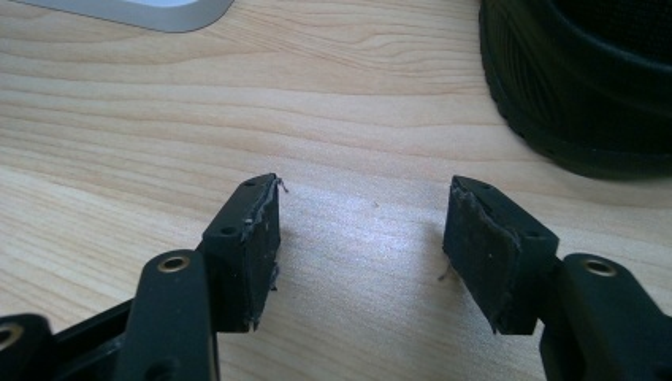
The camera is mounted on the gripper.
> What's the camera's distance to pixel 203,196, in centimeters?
12
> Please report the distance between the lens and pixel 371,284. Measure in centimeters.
10
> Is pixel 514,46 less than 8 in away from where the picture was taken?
yes
